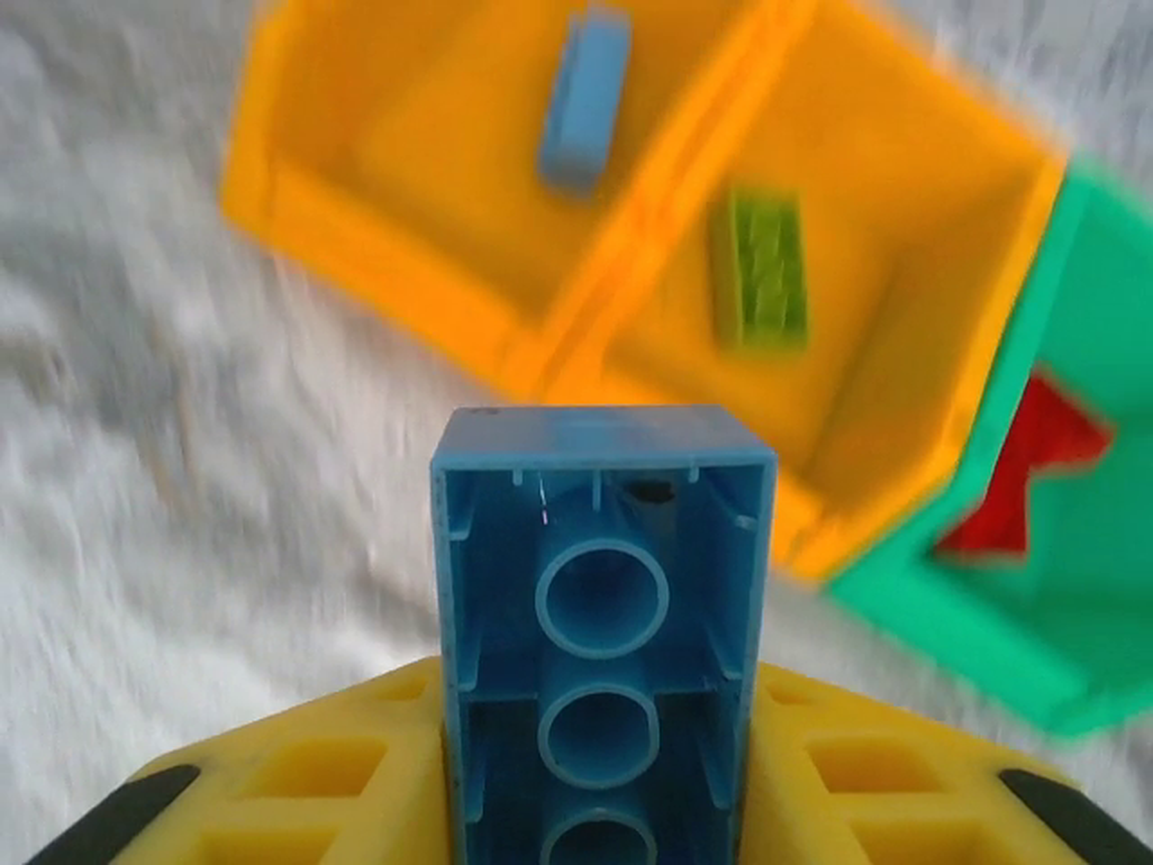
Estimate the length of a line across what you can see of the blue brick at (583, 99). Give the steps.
Physical size ≈ 2.6 cm
Edge pixels: (552, 93), (619, 108)
Apparent size = √((619 − 552)² + (108 − 93)²) = 69 px
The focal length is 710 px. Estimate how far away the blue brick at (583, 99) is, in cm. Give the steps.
Depth = focal length × physical size / apparent size = 710 × 2.6 / 69 = 26.8 cm
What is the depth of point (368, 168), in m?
0.270
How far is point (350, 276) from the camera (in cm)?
23.1
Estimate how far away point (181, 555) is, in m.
0.233
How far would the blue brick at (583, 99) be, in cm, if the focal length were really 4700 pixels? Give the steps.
Depth = focal length × physical size / apparent size = 4700 × 2.6 / 69 = 177.1 cm
